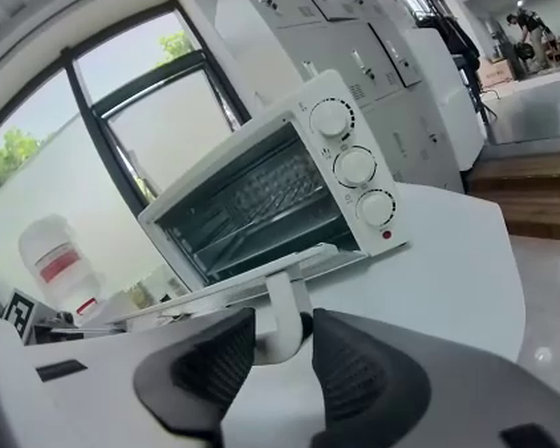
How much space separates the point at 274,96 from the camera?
2.874 ft

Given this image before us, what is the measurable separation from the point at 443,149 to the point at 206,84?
1707 mm

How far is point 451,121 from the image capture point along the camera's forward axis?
98.2 centimetres

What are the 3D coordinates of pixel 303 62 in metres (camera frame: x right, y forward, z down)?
(0.089, 0.645, -0.631)

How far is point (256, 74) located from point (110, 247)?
1.403 meters

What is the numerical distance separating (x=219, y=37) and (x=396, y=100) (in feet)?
3.539

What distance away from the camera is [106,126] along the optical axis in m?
1.019

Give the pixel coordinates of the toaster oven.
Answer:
[280, 180]

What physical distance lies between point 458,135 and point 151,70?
2.175m

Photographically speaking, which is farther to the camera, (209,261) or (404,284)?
(209,261)

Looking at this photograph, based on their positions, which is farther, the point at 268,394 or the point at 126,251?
the point at 126,251

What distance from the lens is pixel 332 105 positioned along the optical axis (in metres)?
0.207

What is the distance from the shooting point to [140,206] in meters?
1.104

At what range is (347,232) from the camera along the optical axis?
12.23 inches

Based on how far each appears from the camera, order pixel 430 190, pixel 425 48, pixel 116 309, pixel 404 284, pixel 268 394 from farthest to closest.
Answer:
pixel 425 48
pixel 116 309
pixel 430 190
pixel 404 284
pixel 268 394

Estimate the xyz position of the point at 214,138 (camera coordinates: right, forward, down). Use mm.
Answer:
(-487, 1362, -625)

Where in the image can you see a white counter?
(478, 265)

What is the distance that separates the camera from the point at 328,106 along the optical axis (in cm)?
20.9

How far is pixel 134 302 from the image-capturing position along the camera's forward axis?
89.4 centimetres
